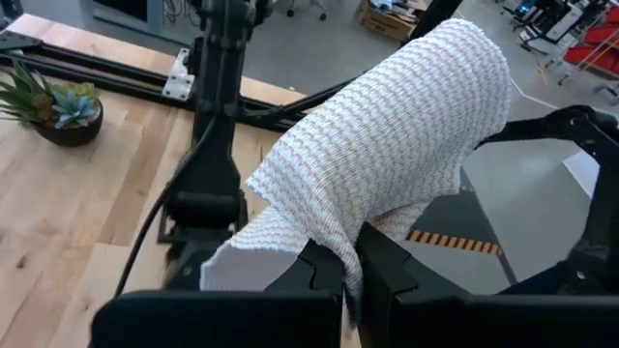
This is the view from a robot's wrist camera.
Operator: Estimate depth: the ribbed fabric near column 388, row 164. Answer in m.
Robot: Approximately 0.09 m.
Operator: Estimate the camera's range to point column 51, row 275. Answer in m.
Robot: Approximately 0.40 m.
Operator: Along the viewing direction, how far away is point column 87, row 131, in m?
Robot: Approximately 0.51 m.
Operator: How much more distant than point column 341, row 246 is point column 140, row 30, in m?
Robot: Approximately 1.96 m.
